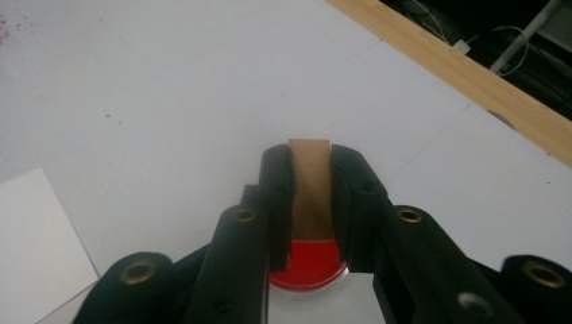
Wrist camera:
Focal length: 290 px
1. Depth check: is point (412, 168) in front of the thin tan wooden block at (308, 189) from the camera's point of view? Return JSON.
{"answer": false}
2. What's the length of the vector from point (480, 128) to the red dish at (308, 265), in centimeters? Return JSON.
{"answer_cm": 22.1}
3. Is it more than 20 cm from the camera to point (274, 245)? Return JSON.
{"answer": false}
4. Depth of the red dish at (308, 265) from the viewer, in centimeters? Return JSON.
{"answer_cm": 18.0}
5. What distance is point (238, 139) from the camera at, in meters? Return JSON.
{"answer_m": 0.241}
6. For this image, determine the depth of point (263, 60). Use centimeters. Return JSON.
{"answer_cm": 29.6}
